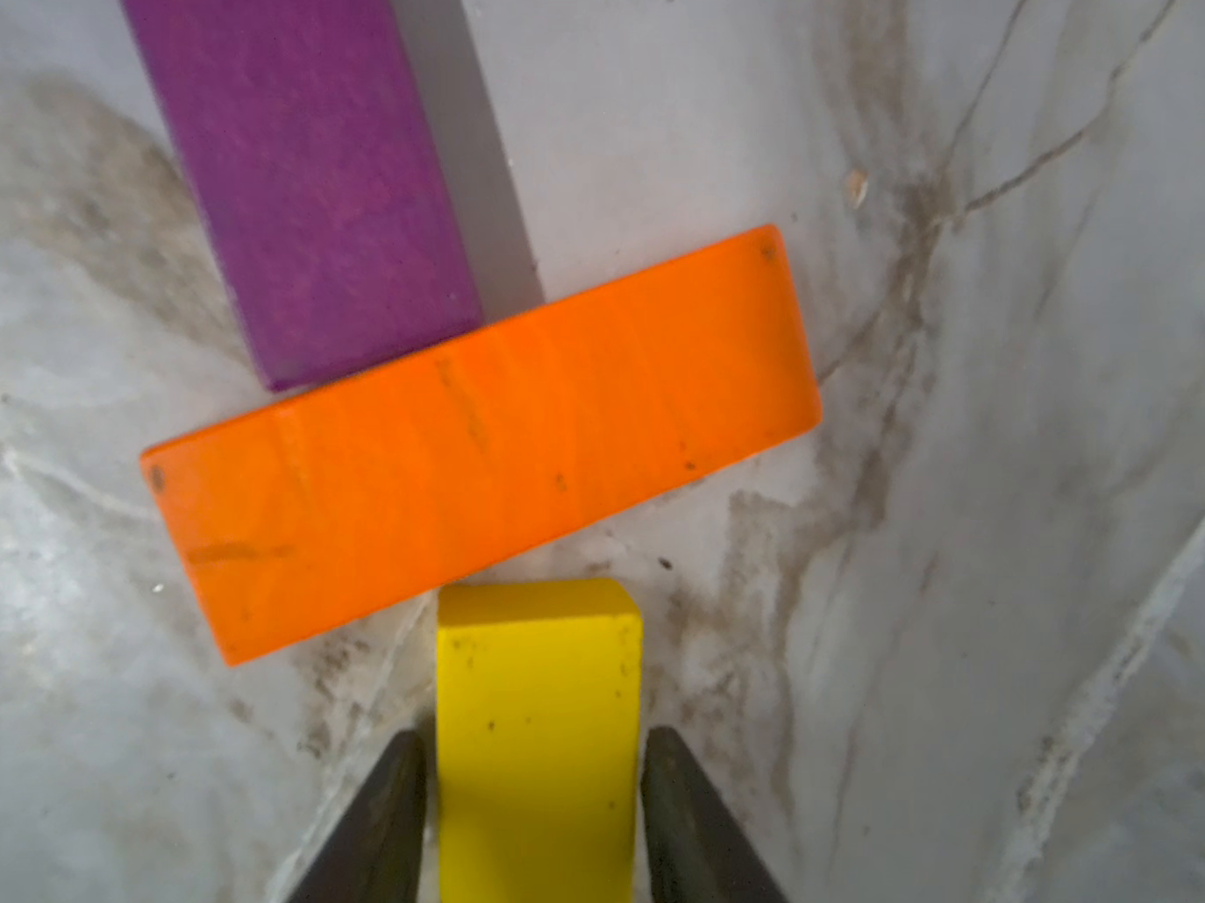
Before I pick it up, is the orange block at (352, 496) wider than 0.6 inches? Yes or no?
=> Yes
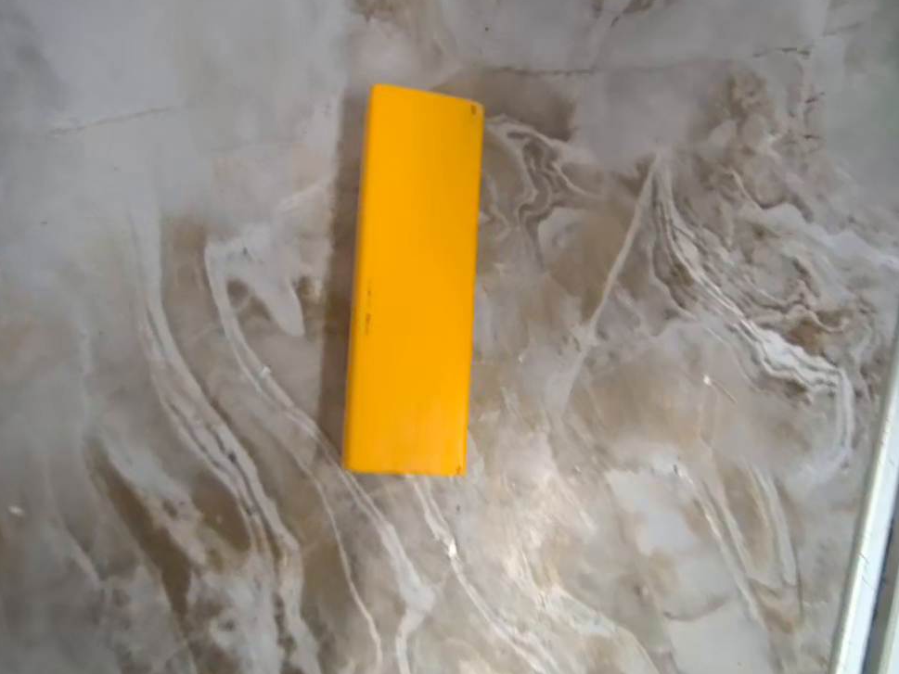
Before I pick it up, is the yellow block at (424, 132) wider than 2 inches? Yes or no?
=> No
